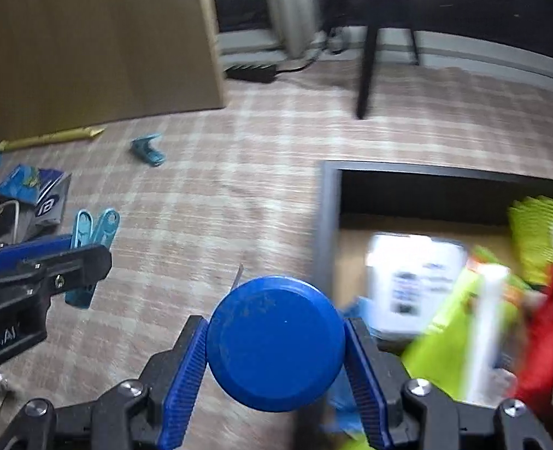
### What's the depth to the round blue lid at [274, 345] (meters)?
0.106 meters

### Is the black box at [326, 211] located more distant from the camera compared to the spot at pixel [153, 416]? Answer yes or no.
yes

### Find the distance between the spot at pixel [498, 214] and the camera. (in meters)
0.224 meters

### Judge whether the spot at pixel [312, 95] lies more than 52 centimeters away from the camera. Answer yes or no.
no

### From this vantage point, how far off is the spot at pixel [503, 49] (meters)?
0.360 meters

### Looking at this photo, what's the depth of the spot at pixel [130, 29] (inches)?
11.7 inches

